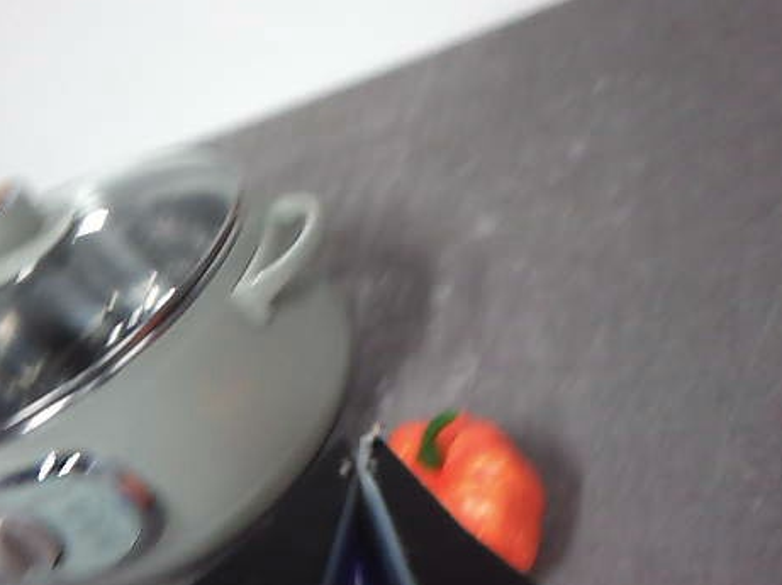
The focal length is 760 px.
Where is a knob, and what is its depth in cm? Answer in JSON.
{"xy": [19, 545], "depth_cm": 34.6}
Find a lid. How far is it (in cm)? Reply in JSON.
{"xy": [9, 358], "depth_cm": 49.1}
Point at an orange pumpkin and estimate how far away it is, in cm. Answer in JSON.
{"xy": [469, 463], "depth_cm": 31.3}
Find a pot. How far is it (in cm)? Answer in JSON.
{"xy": [117, 378], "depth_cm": 32.7}
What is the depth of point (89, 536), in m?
0.35
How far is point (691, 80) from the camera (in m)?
0.53
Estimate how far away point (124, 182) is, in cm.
48.3
